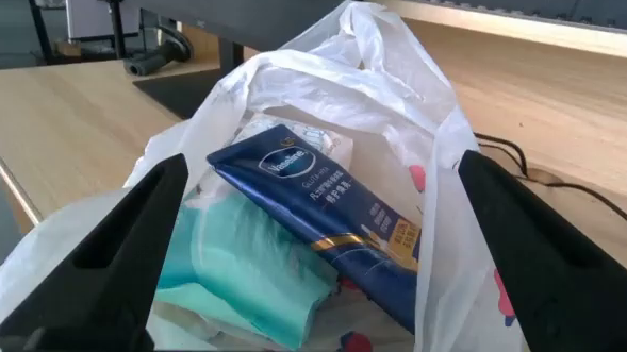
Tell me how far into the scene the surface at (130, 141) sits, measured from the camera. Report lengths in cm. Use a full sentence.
Relative to the camera, the surface at (130, 141) sits at a depth of 41.6 centimeters.

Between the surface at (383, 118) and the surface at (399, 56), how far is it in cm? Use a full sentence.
The 3D distance between the surface at (399, 56) and the surface at (383, 118) comes to 5.2 centimeters.

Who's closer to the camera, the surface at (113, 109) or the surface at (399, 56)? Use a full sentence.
Depth-wise, of the surface at (113, 109) and the surface at (399, 56), the nearer is the surface at (399, 56).

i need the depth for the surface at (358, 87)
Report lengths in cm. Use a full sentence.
Looking through the camera, the surface at (358, 87) is about 28.1 centimeters away.

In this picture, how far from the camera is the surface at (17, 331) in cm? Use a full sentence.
The estimated depth of the surface at (17, 331) from the camera is 5.9 centimeters.

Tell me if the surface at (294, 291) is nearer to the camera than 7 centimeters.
Nope

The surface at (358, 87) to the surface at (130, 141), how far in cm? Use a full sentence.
distance from the surface at (358, 87) to the surface at (130, 141) is roughly 29.1 centimeters

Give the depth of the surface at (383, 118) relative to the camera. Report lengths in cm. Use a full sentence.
The distance from the camera to the surface at (383, 118) is 29.9 centimeters.

